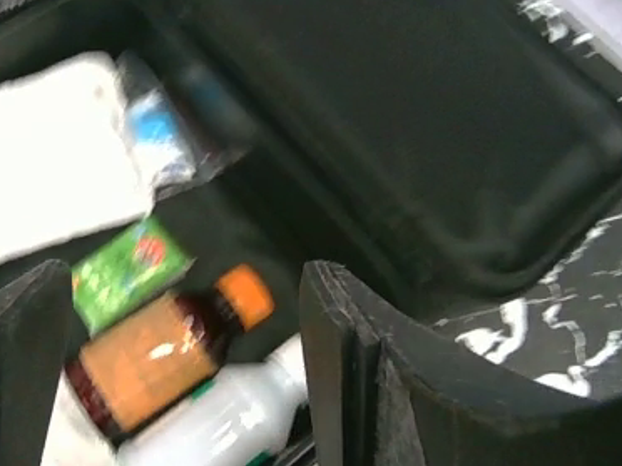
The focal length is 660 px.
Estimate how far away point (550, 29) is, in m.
0.429
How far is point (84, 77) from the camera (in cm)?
35.8
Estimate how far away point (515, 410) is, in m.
0.063
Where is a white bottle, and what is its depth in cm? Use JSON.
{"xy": [236, 421], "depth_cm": 28.8}
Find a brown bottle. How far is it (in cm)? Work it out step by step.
Location: (169, 346)
Edge pixels: (84, 405), (261, 280)
Span in the image = √((261 - 84)² + (405 - 280)²) = 217 px
Physical span ≈ 10.0 cm
Depth = focal length × physical span / span in the image = 660 × 10.0 / 217 = 30.4 cm
